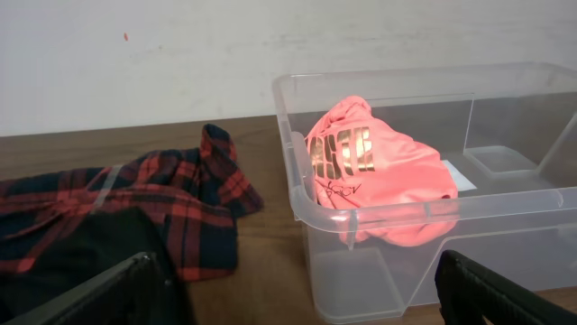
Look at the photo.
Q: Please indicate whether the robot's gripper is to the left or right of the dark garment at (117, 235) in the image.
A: right
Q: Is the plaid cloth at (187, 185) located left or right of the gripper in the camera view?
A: left
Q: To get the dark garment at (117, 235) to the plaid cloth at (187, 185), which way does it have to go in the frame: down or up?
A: up
